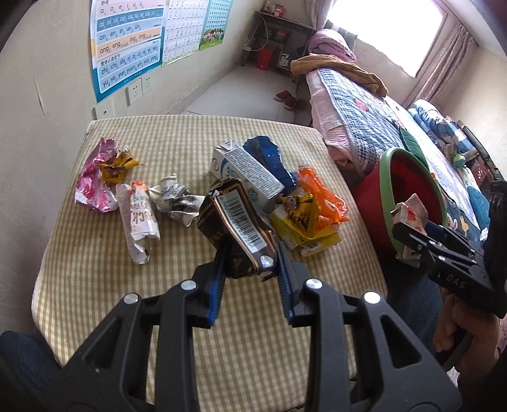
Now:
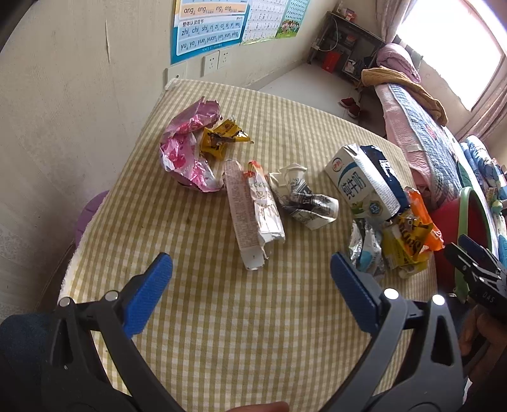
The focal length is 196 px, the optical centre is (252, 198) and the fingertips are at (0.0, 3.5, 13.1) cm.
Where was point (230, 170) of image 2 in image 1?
[120, 192]
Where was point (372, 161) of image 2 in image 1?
[250, 152]
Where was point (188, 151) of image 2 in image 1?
[96, 184]
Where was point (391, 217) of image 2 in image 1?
[271, 199]
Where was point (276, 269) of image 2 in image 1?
[164, 263]
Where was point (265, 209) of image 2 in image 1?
[139, 216]
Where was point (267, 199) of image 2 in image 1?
[141, 208]
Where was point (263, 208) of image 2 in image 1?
[137, 215]
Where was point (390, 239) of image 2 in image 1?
[278, 220]
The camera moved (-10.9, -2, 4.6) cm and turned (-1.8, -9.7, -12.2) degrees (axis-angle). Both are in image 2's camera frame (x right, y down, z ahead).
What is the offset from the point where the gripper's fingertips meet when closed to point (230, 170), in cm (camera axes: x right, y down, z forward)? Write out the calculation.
Match in image 1: (120, 192)
Lens distortion: too large to triangulate
Depth ≈ 19.7 cm
Right of the camera = (x - centre x) · depth / focal length = (230 - 252) · 19.7 / 196 = -2.2 cm
Down from the camera = (y - centre y) · depth / focal length = (170 - 198) · 19.7 / 196 = -2.8 cm
Offset = (right, down, depth) - fingertips = (-2.2, -2.8, 19.7) - (0.0, 3.5, 13.1) = (-2.2, -6.3, 6.6) cm
Between the fingers? no
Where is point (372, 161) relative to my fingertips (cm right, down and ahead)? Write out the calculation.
Match in image 1: (250, 152)
Lens distortion: too large to triangulate
Depth ≈ 24.7 cm
Right of the camera ≈ 17.9 cm
Down from the camera ≈ -5.5 cm
Offset = (right, down, depth) - fingertips = (17.9, -5.5, 24.7) - (0.0, 3.5, 13.1) = (17.9, -9.0, 11.6) cm
Between the fingers? no
